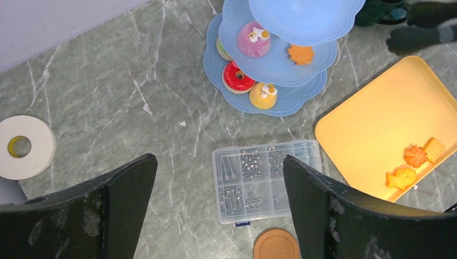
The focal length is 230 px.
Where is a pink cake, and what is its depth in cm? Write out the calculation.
Position in the image: (253, 40)
Edge pixels: (253, 21), (253, 56)
Size in the image = 56 - 21 = 35 px
Physical size ~ 5.5 cm
Depth = focal length * physical size / size in the image = 230 * 5.5 / 35 = 36.1 cm
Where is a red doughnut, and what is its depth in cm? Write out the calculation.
Position in the image: (237, 81)
Edge pixels: (224, 68), (248, 91)
Size in the image = sqrt((248 - 224)**2 + (91 - 68)**2) = 33 px
Physical size ~ 6.5 cm
Depth = focal length * physical size / size in the image = 230 * 6.5 / 33 = 45.3 cm
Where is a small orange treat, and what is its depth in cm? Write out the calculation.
Position in the image: (302, 53)
Edge pixels: (289, 54), (312, 56)
Size in the image = sqrt((312 - 289)**2 + (56 - 54)**2) = 23 px
Physical size ~ 3.8 cm
Depth = focal length * physical size / size in the image = 230 * 3.8 / 23 = 38.0 cm
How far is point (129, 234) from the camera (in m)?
0.109
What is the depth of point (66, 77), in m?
0.466
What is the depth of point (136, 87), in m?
0.473
